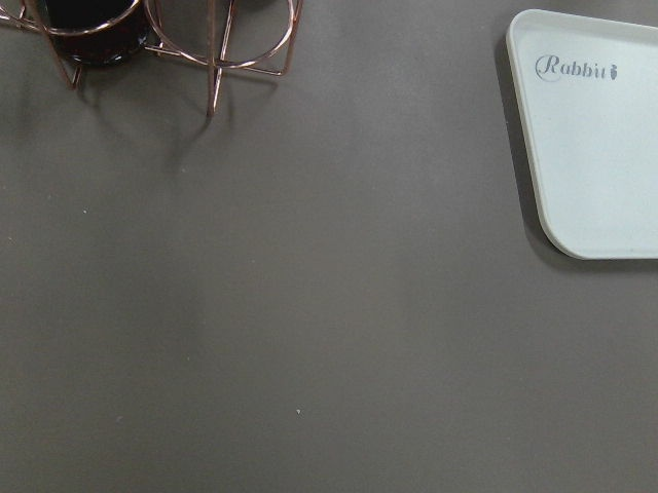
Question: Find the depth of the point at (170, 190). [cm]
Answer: 30.9 centimetres.

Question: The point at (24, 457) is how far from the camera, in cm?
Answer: 25.2 centimetres.

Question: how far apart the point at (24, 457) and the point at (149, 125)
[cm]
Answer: 20.8 centimetres.

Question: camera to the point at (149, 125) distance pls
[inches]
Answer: 12.5 inches.

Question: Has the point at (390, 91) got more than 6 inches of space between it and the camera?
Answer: Yes.

